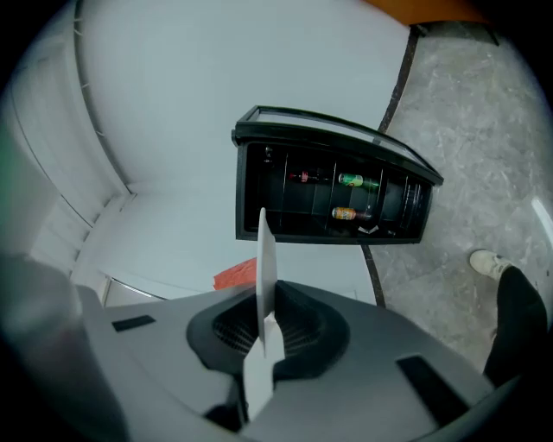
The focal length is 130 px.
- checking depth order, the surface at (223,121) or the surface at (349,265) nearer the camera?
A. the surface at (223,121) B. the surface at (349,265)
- A. the surface at (223,121)
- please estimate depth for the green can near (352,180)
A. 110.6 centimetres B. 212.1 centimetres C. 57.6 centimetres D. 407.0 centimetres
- C. 57.6 centimetres
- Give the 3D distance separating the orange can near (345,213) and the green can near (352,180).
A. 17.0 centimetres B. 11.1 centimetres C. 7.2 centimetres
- A. 17.0 centimetres
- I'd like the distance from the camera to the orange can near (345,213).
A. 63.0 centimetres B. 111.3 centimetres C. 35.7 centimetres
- A. 63.0 centimetres
